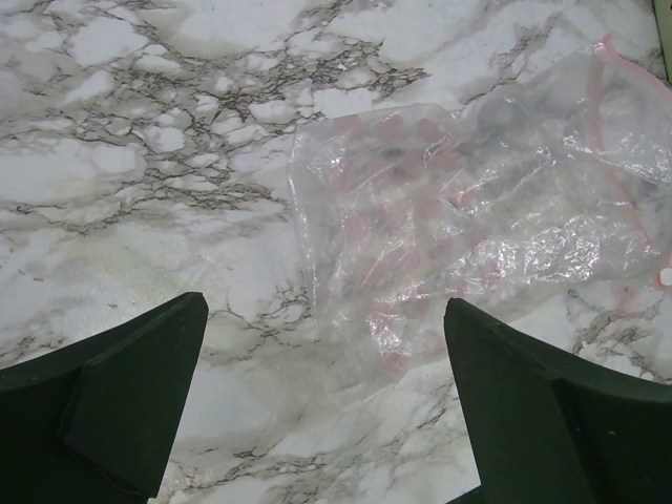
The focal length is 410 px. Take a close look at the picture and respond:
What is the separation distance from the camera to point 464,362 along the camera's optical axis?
126 millimetres

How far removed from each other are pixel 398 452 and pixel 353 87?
0.327 m

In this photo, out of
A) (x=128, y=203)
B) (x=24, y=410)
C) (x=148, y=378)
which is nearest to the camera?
(x=24, y=410)

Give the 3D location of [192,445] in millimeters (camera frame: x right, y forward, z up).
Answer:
(-108, 303, -140)

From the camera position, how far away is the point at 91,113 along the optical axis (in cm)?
32.5

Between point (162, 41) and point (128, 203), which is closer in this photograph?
point (128, 203)

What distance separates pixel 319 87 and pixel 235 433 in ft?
0.998

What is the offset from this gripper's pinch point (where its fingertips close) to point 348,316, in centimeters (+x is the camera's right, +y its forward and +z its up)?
(1.4, 19.9, -3.2)

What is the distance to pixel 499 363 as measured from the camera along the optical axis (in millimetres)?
99

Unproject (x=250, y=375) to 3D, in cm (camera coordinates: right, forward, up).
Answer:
(-6.9, 32.1, -9.3)

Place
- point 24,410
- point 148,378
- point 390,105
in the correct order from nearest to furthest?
point 24,410 → point 148,378 → point 390,105

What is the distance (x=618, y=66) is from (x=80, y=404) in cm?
43.2

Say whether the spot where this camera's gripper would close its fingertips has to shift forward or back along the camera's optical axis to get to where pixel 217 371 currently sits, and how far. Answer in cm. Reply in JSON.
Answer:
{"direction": "forward", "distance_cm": 16.7}

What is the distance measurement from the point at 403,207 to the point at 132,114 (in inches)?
9.56

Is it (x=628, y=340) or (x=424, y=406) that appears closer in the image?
(x=424, y=406)

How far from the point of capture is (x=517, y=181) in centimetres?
37.5

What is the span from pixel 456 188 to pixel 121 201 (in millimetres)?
295

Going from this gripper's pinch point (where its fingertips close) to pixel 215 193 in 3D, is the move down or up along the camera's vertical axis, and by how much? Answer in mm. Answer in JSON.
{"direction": "up", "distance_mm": 71}

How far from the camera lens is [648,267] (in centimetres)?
30.4

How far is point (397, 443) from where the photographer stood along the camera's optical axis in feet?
1.118

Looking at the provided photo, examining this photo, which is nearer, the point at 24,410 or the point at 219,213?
the point at 24,410

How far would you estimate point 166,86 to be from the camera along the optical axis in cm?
34.4

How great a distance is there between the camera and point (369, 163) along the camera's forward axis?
37.6 cm

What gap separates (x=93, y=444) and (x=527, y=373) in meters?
0.090

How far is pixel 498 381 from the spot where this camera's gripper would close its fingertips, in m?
0.068

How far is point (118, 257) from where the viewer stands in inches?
12.29

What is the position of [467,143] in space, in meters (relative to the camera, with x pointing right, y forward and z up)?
(0.128, 0.407, 0.113)
